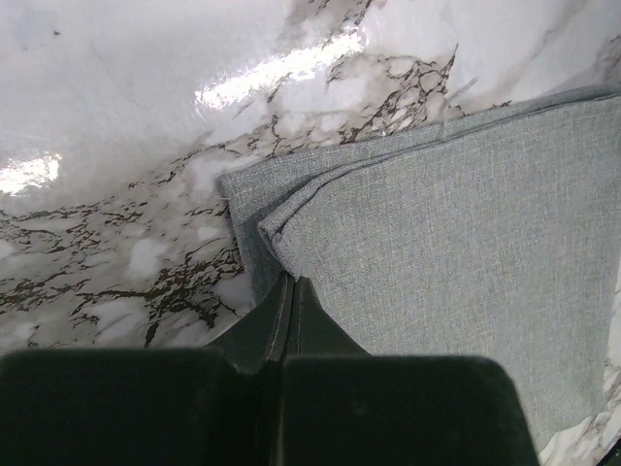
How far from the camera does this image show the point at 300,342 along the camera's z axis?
82 mm

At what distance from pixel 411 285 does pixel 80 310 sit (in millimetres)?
147

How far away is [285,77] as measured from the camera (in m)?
0.144

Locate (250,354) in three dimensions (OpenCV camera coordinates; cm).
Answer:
(-1.2, 2.3, 7.4)

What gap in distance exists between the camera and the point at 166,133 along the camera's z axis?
0.425 feet

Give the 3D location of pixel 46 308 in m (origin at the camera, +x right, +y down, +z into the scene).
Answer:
(-0.089, 0.023, 0.125)

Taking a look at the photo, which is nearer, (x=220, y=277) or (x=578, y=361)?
(x=220, y=277)

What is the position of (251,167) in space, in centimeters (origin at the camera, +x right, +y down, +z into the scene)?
(-2.3, -2.7, 14.6)

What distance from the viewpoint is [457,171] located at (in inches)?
7.57

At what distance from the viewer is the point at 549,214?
22.7cm

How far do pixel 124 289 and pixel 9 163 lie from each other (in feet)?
0.171

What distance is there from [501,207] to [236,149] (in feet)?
0.494

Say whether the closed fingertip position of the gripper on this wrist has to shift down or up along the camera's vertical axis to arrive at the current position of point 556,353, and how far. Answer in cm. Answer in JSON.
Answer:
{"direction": "down", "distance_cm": 6.2}

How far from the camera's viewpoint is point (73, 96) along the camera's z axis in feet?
0.378

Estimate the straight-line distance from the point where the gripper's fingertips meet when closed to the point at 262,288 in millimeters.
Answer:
18

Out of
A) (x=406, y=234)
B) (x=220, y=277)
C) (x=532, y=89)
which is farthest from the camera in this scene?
(x=532, y=89)

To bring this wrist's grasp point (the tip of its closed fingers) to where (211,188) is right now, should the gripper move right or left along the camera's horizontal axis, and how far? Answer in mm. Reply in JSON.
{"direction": "left", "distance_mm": 31}

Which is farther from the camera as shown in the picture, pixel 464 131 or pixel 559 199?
pixel 559 199

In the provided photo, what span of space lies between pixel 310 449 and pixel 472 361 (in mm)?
16

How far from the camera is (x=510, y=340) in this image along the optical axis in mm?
239

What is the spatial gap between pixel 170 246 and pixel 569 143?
0.225m

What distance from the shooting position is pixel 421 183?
184 millimetres

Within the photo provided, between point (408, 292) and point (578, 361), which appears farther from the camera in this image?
point (578, 361)

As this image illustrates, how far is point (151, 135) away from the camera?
128 mm

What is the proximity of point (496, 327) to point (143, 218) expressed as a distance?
20.7cm

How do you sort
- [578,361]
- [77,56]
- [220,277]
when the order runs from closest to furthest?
[77,56]
[220,277]
[578,361]

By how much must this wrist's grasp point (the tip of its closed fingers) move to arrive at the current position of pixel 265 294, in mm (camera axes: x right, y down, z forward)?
(-14, 5, 11)
